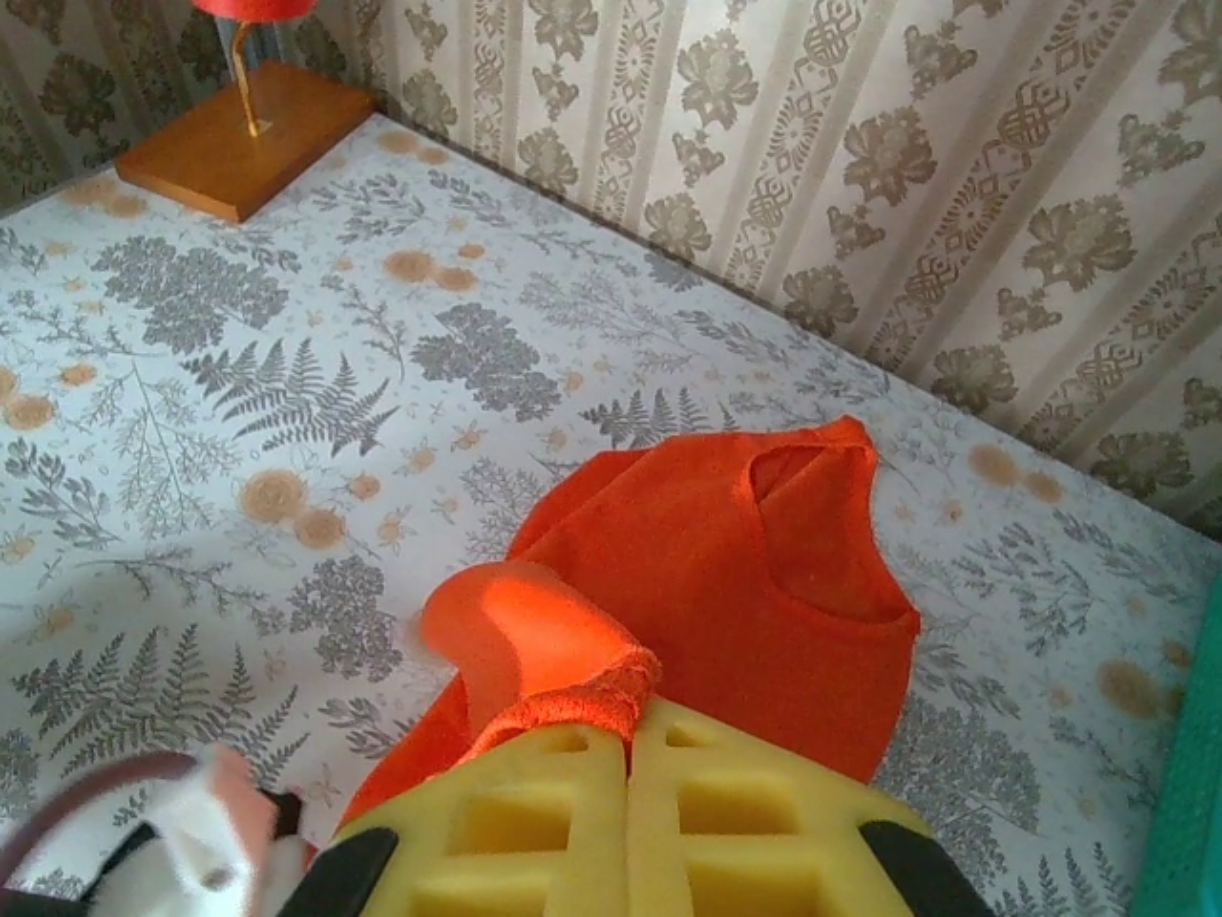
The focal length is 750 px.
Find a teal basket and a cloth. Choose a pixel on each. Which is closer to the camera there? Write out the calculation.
Teal basket: at (1180, 870), depth ≈ 37.2 cm
Cloth: at (722, 545), depth ≈ 48.2 cm
Comparison: 37.2 < 48.2
Closer: teal basket
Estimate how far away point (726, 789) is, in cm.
7.1
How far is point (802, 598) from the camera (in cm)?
47.6
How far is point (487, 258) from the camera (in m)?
0.64
